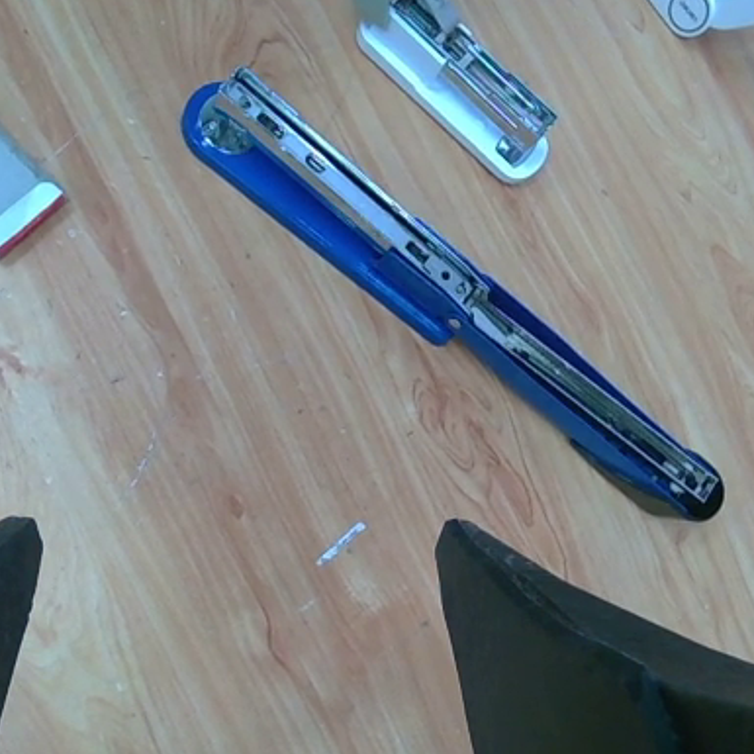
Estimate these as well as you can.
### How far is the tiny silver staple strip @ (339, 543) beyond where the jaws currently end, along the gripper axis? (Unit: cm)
9.6 centimetres

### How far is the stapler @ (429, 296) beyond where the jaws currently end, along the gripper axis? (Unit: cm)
17.3 centimetres

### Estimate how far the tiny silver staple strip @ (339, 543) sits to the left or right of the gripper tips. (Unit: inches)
right 1.4 inches

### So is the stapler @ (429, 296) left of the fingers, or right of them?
right

